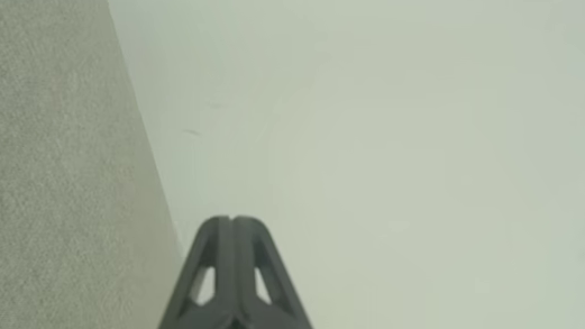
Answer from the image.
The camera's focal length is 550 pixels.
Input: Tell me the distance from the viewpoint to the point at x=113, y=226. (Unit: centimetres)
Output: around 33.5 centimetres
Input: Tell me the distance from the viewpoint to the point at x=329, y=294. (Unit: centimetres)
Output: around 71.4 centimetres
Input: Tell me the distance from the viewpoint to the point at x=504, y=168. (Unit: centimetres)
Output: around 65.1 centimetres
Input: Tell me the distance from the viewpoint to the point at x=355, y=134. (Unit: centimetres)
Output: around 66.6 centimetres
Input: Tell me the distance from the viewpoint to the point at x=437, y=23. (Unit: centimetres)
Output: around 62.7 centimetres
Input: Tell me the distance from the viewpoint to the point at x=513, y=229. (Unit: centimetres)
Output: around 68.0 centimetres
